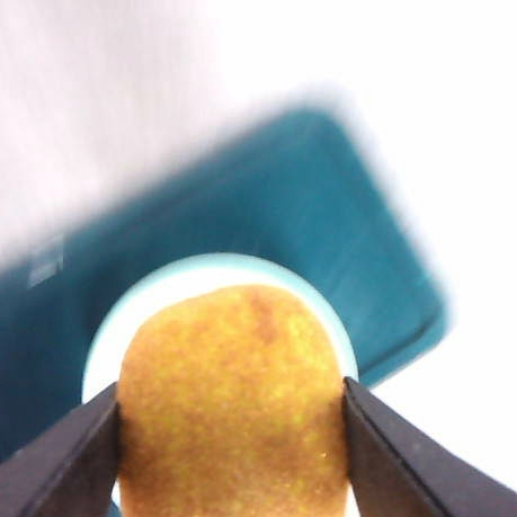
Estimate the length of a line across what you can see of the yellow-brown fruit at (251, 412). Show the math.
True size ≈ 4.8 cm
Opposite edges: (120, 414), (340, 411)
Apparent size = √((340 − 120)² + (414 − 411)²) = 220 px
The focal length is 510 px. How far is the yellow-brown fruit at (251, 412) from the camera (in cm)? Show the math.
Depth = focal length × true size / apparent size = 510 × 4.8 / 220 = 11.1 cm
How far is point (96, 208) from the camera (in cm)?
29.2
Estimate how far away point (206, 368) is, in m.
0.11
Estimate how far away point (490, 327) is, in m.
0.31
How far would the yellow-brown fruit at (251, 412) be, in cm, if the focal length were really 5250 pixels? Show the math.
Depth = focal length × true size / apparent size = 5250 × 4.8 / 220 = 114.5 cm
